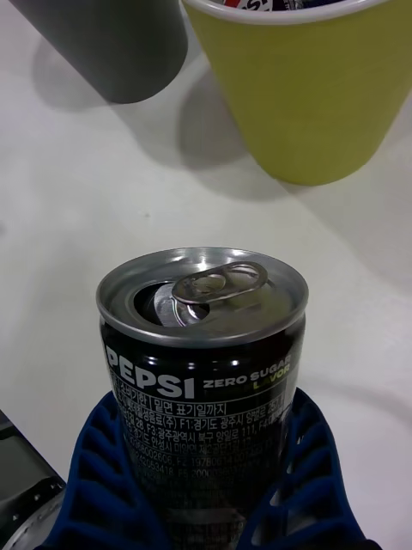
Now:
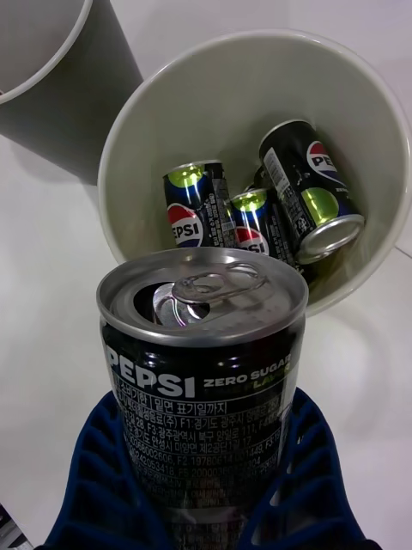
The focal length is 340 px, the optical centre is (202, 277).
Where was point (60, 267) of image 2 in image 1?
[89, 196]
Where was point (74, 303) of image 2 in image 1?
[106, 229]
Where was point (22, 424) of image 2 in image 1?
[56, 369]
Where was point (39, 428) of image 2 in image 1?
[76, 370]
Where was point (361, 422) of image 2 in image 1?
out of view
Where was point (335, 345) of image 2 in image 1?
out of view
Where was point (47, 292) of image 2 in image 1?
[76, 224]
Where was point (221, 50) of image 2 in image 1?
out of view
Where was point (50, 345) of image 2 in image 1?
[82, 277]
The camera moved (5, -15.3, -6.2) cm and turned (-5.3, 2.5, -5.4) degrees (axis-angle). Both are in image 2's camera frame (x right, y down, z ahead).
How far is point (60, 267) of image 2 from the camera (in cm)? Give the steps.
Same point in image 1: (89, 196)
Lens distortion: small
With the camera's turn undone = (89, 196) rotated by (5.3, -2.5, 5.4) degrees = (79, 149)
Disparity in y = 149 - 267 = -118 px
Pixels from centre = 149 - 277 = -128 px
Depth = (focal length * move down - pixels from centre * move ahead) / disparity = (340 * (-15.3) - (-128) * (-6.2)) / (-118) = (-5202 - 793.6) / (-118) = -5995.6 / (-118) = 50.8 cm
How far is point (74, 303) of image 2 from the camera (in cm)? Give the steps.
Same point in image 1: (106, 229)
Lens distortion: small
With the camera's turn undone = (106, 229) rotated by (5.3, -2.5, 5.4) degrees = (94, 186)
Disparity in y = 186 - 303 = -117 px
Pixels from centre = 186 - 277 = -91 px
Depth = (focal length * move down - pixels from centre * move ahead) / disparity = (340 * (-15.3) - (-91) * (-6.2)) / (-117) = (-5202 - 564.2) / (-117) = -5766.2 / (-117) = 49.3 cm
